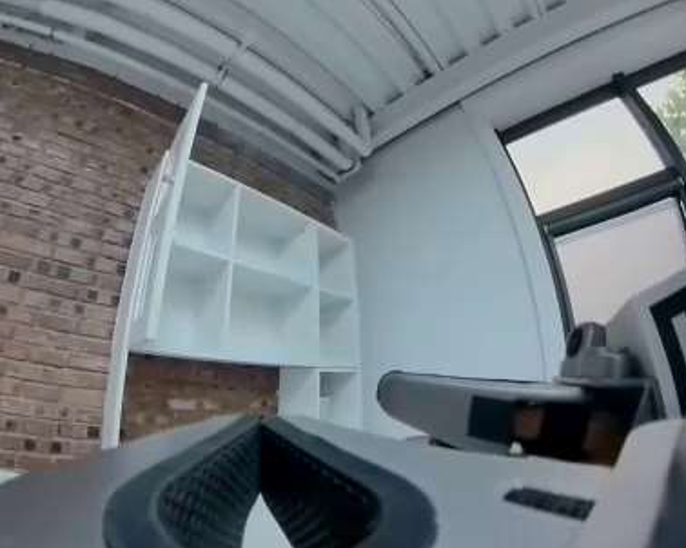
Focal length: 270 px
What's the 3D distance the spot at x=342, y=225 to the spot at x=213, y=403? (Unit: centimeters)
about 153.4cm
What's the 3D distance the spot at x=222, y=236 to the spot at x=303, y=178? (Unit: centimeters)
about 117.4cm
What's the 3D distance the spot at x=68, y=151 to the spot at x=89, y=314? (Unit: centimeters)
about 68.3cm
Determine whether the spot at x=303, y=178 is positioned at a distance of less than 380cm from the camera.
yes
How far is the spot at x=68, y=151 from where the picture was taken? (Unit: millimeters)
about 670mm
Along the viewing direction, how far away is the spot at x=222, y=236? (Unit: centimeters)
about 93.4cm
